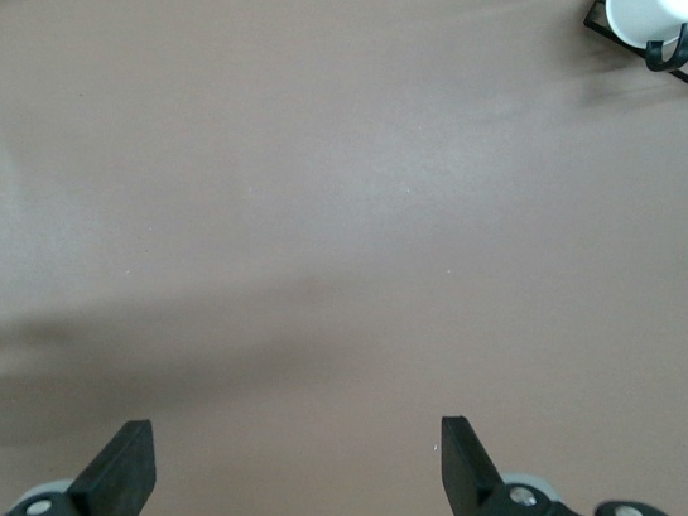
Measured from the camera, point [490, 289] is 0.61 m away.
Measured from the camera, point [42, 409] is 0.63 m away.
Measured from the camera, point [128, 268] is 0.61 m away.
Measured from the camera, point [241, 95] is 0.59 m away.
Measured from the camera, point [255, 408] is 0.63 m away.
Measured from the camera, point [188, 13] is 0.58 m away.
